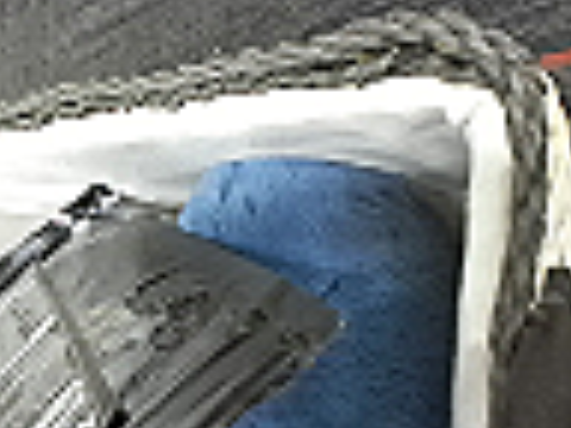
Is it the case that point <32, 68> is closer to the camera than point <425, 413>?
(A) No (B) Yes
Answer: (A) No
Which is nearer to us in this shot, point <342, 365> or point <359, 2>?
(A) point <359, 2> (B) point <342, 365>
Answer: (B) point <342, 365>
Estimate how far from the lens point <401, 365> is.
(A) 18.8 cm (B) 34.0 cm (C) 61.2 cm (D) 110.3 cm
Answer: (A) 18.8 cm
